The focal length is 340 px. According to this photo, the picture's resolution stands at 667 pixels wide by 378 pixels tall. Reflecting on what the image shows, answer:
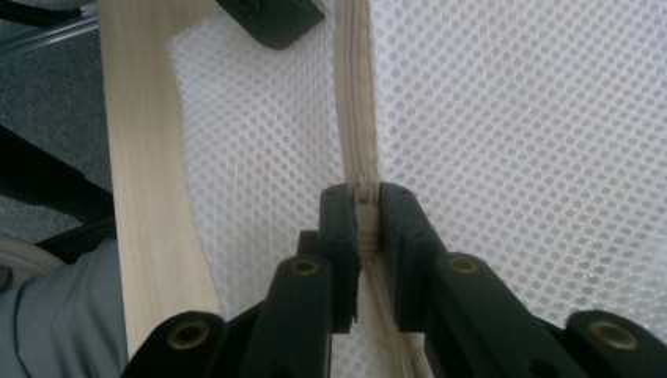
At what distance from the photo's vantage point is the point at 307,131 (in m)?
0.126

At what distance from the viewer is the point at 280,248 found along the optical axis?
12.1 centimetres

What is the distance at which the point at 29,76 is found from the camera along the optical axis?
96.4 cm

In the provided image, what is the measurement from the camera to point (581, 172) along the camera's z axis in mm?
112

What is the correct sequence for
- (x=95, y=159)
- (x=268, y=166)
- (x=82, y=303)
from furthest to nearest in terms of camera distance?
(x=95, y=159)
(x=82, y=303)
(x=268, y=166)

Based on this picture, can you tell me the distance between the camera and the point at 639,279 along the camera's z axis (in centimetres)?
10.2

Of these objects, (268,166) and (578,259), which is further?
(268,166)

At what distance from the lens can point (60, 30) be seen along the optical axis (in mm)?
988

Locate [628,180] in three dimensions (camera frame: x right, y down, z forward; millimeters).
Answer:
(94, -3, 108)

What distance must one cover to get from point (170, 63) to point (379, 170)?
0.123m

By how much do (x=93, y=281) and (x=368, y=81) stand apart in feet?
0.673

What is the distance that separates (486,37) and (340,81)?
55 mm

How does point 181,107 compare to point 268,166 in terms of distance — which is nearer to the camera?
point 268,166

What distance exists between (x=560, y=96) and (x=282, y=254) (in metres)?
0.113

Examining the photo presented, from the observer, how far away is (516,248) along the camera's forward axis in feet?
0.351

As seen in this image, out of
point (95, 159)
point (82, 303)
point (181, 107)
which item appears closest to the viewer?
point (181, 107)

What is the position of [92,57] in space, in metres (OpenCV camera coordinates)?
(-0.677, -0.368, 0.953)

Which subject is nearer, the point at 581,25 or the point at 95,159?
the point at 581,25

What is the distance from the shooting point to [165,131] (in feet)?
0.525

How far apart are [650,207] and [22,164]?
1.215 feet

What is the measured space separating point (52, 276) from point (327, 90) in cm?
24.9

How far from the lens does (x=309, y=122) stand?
0.126 m

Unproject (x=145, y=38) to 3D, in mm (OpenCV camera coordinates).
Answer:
(-96, -77, 175)
